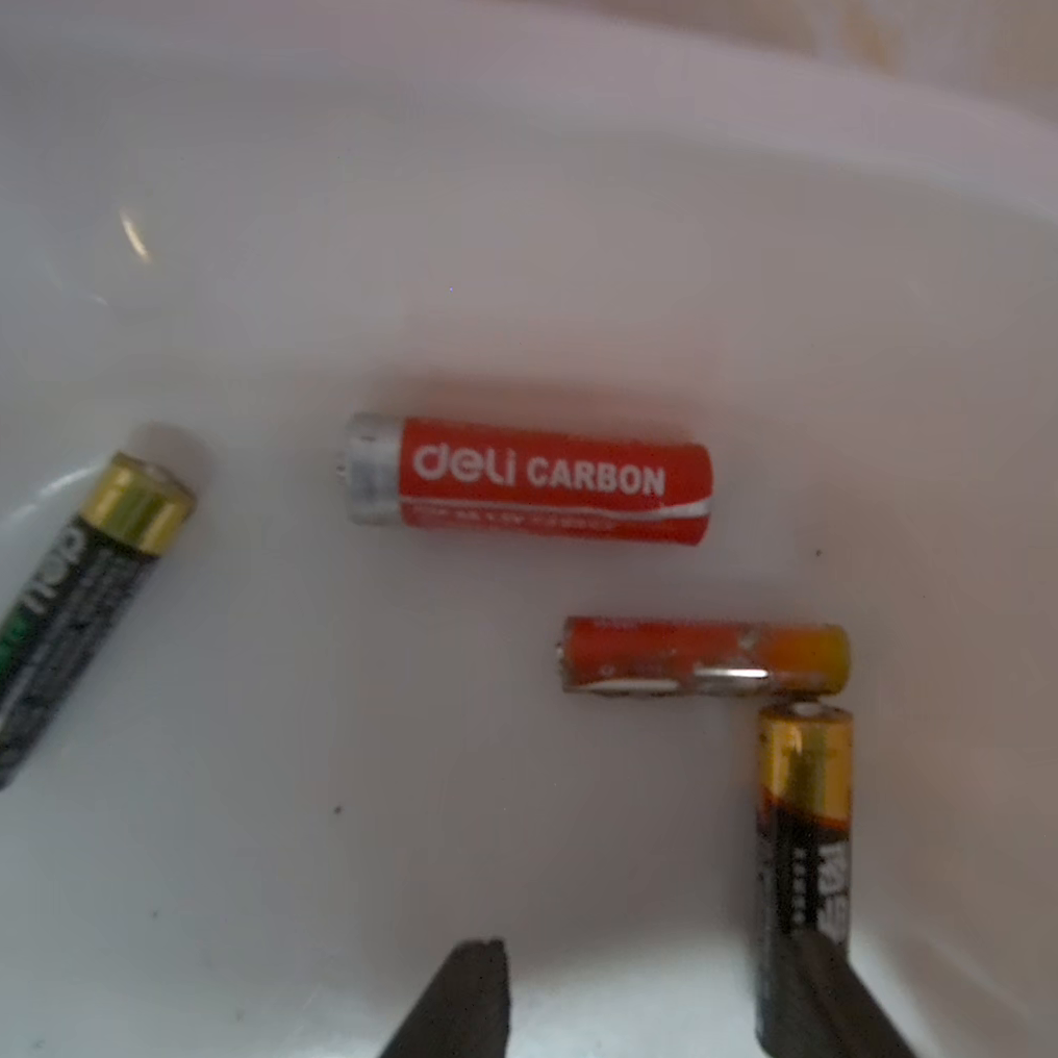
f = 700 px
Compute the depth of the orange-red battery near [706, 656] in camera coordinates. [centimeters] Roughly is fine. It's roughly 10 centimeters from the lens.
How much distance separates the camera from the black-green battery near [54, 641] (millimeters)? The depth is 87 millimeters.
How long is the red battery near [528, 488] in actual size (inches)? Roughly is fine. It's about 2 inches long.
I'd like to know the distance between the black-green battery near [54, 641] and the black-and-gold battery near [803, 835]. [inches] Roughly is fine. Roughly 4 inches.
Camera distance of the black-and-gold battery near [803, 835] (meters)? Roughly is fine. 0.10 meters.
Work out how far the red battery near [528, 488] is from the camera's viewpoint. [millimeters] I'd estimate 93 millimeters.
